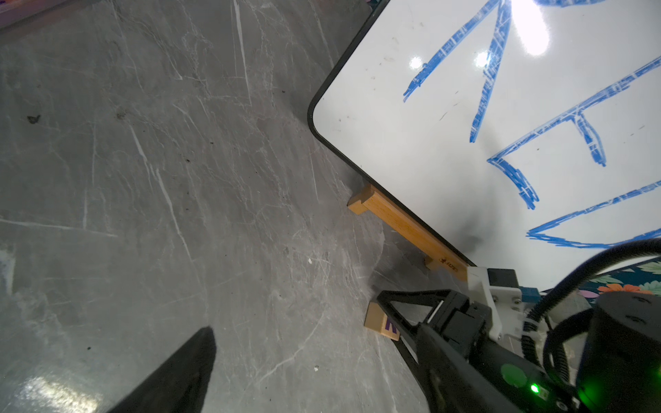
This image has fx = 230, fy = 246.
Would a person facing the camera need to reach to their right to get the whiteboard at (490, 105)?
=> No.
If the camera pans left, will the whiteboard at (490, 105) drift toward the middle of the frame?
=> No.
